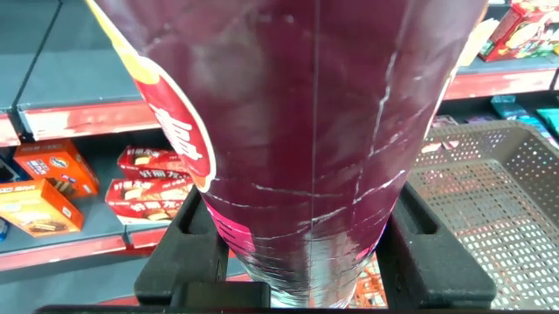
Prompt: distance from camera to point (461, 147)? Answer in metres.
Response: 0.537m

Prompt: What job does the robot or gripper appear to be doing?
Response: Handling packaged goods at store shelves

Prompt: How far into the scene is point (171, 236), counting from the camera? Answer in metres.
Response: 0.084m

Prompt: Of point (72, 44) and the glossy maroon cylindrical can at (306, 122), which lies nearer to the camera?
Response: The glossy maroon cylindrical can at (306, 122)

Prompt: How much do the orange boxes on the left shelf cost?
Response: Can't tell from the photo

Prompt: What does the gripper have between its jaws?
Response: A shiny dark maroon package

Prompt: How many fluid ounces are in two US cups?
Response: 16 fluid ounces

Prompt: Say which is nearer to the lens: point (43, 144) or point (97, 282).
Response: Point (43, 144)

